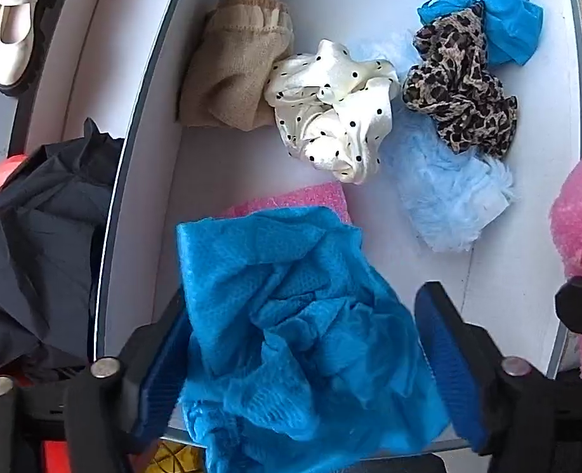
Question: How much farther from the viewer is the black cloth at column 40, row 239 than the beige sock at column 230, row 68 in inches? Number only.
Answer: 7.6

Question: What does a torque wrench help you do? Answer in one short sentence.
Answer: It helps you tighten a bolt or nut to a set torque.

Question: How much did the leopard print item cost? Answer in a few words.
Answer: Can't tell from the photo.

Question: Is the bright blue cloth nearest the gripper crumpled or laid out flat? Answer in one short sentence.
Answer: The bright blue cloth is crumpled.

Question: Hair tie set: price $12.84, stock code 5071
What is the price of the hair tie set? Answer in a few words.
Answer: $12.84

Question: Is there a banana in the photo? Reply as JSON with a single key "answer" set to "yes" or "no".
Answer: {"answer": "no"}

